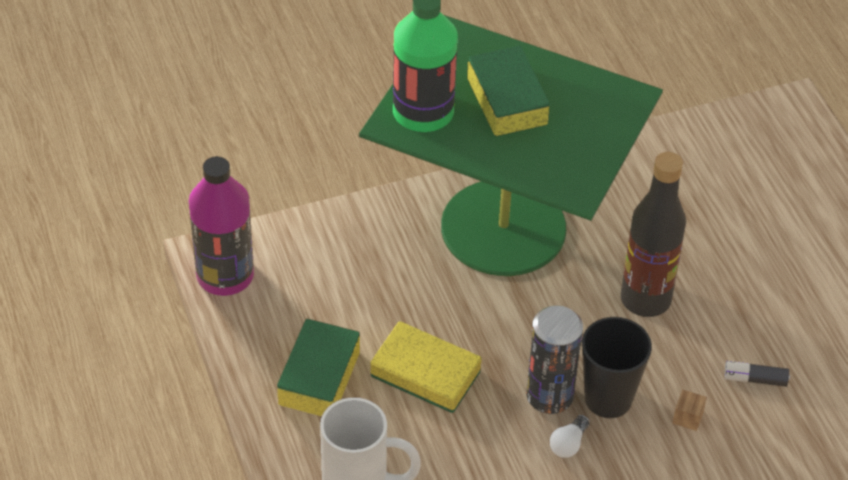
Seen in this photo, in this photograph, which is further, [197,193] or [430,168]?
[430,168]

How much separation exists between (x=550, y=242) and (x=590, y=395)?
242mm

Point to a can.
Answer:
(554,359)

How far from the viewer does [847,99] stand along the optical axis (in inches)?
137.57

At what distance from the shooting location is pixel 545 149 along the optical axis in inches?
87.40

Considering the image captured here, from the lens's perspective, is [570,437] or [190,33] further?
[190,33]

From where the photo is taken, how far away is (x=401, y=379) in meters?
2.237

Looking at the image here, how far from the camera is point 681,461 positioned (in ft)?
7.221

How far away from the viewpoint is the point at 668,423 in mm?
2233

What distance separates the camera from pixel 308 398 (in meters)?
2.208

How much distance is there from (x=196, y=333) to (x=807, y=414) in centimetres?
69.1

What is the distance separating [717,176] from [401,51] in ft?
1.679

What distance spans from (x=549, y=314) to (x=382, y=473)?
24.4 centimetres

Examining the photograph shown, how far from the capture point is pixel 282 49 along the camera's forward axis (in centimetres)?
354.3

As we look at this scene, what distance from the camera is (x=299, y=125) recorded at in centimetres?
342.6

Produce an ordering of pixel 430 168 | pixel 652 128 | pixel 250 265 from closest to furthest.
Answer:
pixel 250 265, pixel 652 128, pixel 430 168

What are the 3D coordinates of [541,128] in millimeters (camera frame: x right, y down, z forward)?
(130, -123, 2240)

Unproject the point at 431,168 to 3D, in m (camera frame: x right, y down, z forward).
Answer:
(0.012, -0.119, 3.369)

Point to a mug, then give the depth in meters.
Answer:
(359, 433), 2.150 meters
